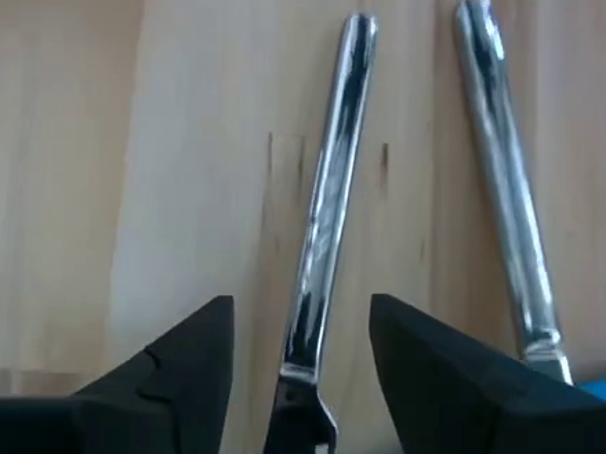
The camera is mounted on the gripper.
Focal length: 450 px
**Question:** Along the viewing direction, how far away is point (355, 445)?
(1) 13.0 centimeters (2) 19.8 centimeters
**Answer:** 1

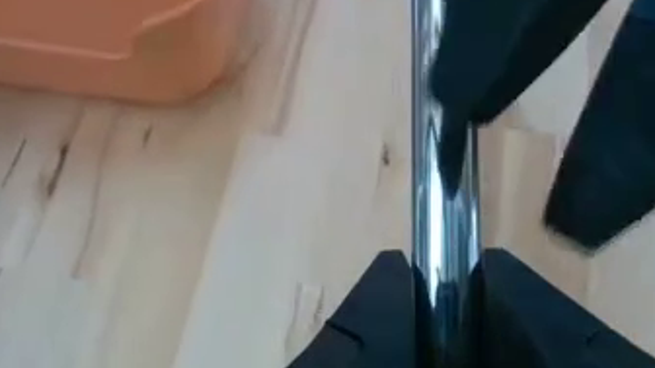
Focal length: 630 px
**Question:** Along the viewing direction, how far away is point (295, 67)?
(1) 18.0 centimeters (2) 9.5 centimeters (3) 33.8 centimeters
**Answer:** 3

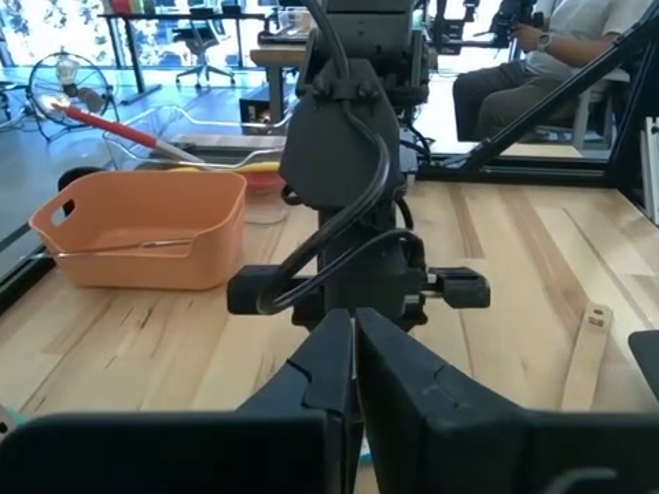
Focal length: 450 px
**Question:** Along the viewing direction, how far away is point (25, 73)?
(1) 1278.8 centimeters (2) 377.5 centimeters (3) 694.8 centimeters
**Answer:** 2

